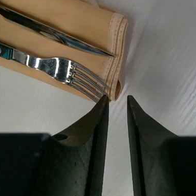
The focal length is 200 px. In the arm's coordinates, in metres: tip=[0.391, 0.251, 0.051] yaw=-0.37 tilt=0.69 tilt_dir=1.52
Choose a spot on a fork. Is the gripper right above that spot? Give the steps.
Fork: at (53, 65)
Where the gripper would land: (124, 90)
Gap right in the picture ≈ -0.066 m
Gap up in the picture ≈ 0.020 m
Picture right, in the arm's axes = (cos(yaw), sin(yaw)) = (cos(-0.37), sin(-0.37)) = (0.932, -0.362)
Picture up, in the arm's axes = (-sin(yaw), cos(yaw)) = (0.362, 0.932)
Move = gap right × picture right + gap up × picture up = -0.066 × (0.932, -0.362) + 0.020 × (0.362, 0.932) = (-0.054, 0.043) m
New position = tip + move = (0.391, 0.251) + (-0.054, 0.043) = (0.337, 0.294) m
Length of the move = √((-0.054)² + 0.043²) = 0.069 m
Lined up (within 0.02 m)? 0.069 ≥ 0.02, so no
